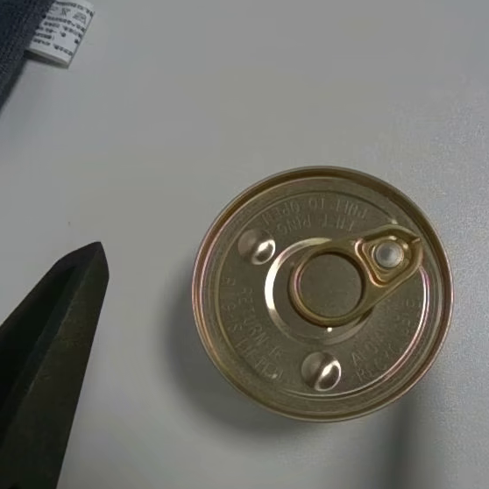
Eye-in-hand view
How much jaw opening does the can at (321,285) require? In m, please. 0.068 m
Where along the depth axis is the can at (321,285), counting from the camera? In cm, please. 15.0 cm
